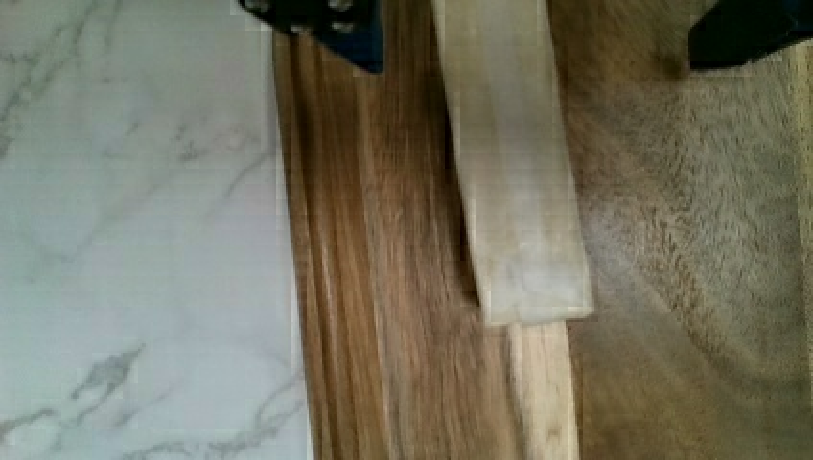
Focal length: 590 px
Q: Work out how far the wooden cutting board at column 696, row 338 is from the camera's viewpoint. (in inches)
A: 7.5
